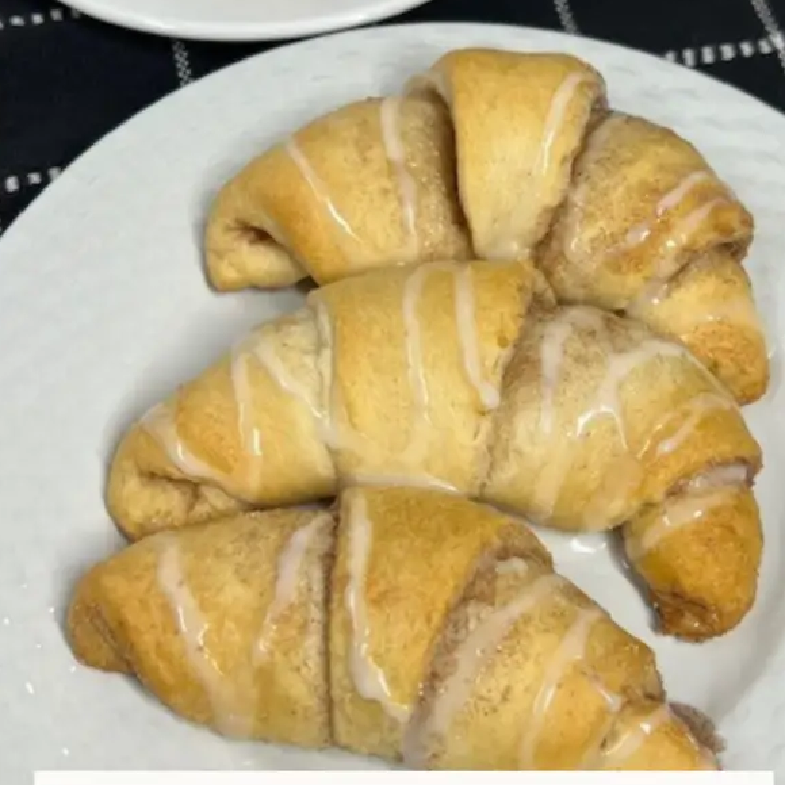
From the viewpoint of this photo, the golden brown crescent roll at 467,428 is 41 centimetres away.
